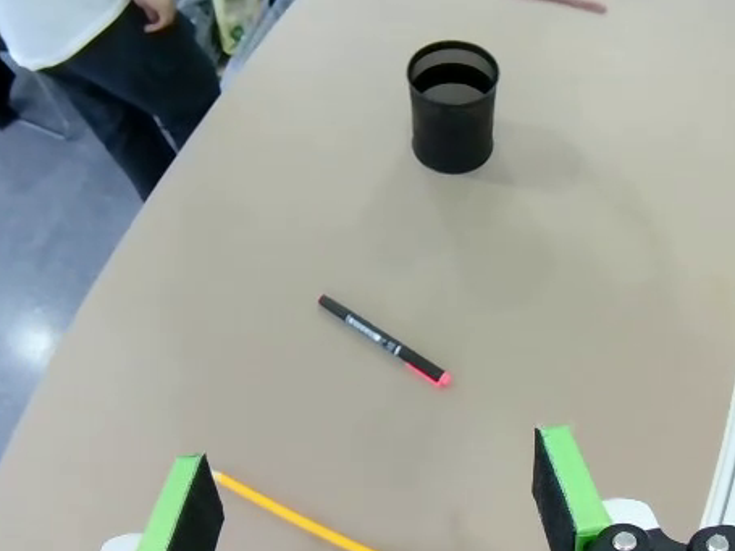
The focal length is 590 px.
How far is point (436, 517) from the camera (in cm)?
43.0
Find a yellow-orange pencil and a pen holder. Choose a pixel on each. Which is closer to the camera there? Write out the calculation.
Yellow-orange pencil: pixel (307, 521), depth ≈ 43.5 cm
Pen holder: pixel (454, 109), depth ≈ 48.0 cm
Comparison: 43.5 < 48.0
Closer: yellow-orange pencil
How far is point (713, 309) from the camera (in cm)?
47.0
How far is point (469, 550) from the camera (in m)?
0.416
